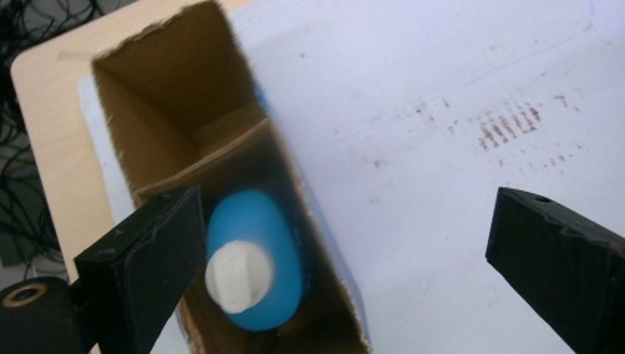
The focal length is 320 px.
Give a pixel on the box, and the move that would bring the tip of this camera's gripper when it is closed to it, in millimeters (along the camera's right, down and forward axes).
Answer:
[168,111], offset (-148, -71, 192)

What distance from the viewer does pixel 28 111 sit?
1.355 feet

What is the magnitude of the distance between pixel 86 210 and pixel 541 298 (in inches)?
18.01

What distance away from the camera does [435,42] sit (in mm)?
369

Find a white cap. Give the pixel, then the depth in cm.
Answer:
(238, 275), 15.0 cm

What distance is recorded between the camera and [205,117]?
0.356 meters

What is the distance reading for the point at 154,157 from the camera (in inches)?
9.66

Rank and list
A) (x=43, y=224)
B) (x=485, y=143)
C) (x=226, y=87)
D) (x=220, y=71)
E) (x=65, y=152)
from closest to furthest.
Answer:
(x=220, y=71) < (x=226, y=87) < (x=485, y=143) < (x=65, y=152) < (x=43, y=224)

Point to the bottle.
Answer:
(258,251)

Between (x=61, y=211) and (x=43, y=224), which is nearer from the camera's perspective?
(x=61, y=211)

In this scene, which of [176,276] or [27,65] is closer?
[176,276]

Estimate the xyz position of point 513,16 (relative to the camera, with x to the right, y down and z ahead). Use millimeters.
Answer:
(232, -185, 366)

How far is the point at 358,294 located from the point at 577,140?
11.26 inches

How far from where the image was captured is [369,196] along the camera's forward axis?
34.9 cm

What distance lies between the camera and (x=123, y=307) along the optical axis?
2.38 inches

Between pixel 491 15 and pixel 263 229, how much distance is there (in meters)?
0.369

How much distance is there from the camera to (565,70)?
1.157 ft

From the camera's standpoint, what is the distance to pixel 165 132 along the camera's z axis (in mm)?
291

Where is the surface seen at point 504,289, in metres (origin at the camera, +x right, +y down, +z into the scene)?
(0.197, 0.115, 0.326)

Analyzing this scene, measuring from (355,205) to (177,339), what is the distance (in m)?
0.245
